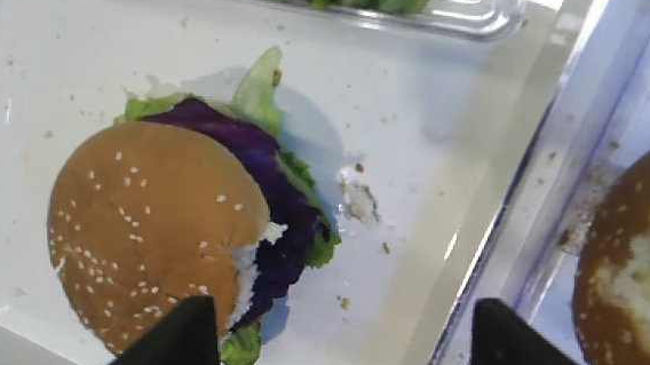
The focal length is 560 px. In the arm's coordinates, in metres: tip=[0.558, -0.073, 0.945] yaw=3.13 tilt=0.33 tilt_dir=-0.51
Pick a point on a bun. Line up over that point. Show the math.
Bun: pixel (149, 232)
Spot straight below the gripper: (425, 203)
Offset right in the picture ≈ -0.078 m
Offset up in the picture ≈ 0.003 m
Picture right, in the arm's axes = (cos(yaw), sin(yaw)) = (cos(3.13), sin(3.13)) = (-1.000, 0.012)
Picture up, in the arm's axes = (-sin(yaw), cos(yaw)) = (-0.012, -1.000)
Move = offset right * picture right + offset up * picture up = -0.078 * (-1.000, 0.012) + 0.003 * (-0.012, -1.000) = (0.078, -0.004) m
Target = tip + move = (0.558, -0.073) + (0.078, -0.004) = (0.636, -0.077) m
Length of the move = sqrt(0.078^2 + (-0.004)^2) = 0.078 m
Lined up to begin with (within 0.02 m)? 0.078 >= 0.02, so no
